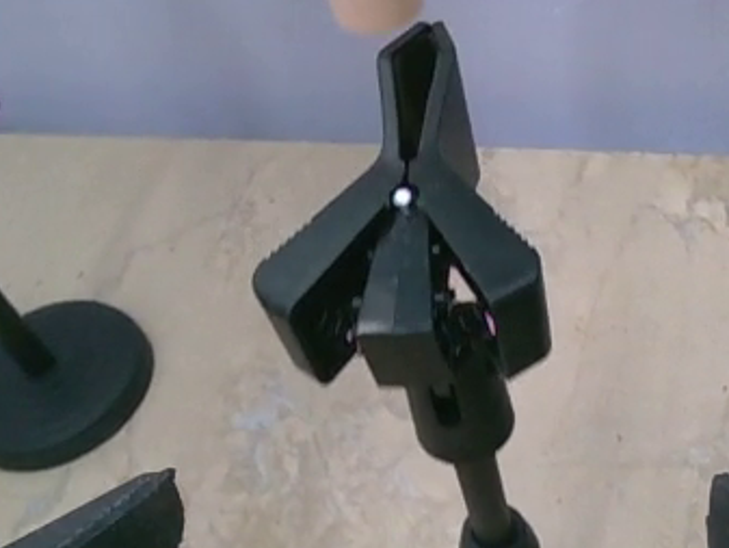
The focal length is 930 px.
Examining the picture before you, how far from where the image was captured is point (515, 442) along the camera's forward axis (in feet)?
1.48

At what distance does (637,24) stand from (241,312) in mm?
287

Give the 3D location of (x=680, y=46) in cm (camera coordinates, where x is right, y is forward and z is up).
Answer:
(18.9, 54.5, 13.6)

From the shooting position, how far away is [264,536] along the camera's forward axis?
1.472ft

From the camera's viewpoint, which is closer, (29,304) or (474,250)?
(474,250)

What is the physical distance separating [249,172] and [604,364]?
28.6cm

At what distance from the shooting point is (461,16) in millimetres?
577

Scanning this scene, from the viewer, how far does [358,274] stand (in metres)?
0.17

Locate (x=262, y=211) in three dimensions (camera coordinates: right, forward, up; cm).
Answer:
(-6.2, 61.3, 3.9)

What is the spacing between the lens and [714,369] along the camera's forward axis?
0.45 metres

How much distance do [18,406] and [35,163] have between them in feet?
0.78

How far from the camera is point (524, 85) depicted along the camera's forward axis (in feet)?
1.96

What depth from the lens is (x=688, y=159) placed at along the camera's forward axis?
0.56 metres

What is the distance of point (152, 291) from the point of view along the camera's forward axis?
584 millimetres

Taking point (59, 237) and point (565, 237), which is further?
point (59, 237)

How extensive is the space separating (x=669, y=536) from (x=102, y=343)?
32.6 cm

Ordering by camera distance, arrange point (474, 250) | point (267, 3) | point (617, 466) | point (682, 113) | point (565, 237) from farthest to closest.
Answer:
1. point (267, 3)
2. point (682, 113)
3. point (565, 237)
4. point (617, 466)
5. point (474, 250)

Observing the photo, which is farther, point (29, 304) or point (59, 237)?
point (59, 237)

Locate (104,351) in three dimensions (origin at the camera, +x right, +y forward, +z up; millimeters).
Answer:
(-142, 537, -44)

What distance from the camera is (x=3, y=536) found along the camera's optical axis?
0.48 meters

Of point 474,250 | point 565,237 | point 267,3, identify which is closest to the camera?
point 474,250

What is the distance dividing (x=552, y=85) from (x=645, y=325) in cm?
18.6

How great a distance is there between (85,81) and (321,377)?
1.943 feet
